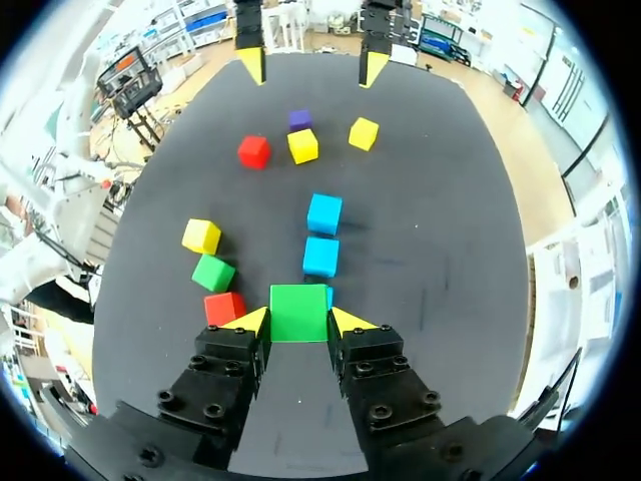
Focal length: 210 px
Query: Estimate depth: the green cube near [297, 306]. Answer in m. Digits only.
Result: 0.104
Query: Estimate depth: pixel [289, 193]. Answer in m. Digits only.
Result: 0.253
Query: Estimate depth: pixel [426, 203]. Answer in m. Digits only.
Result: 0.238
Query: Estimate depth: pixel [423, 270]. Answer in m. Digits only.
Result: 0.208
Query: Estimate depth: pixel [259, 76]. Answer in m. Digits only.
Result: 0.136
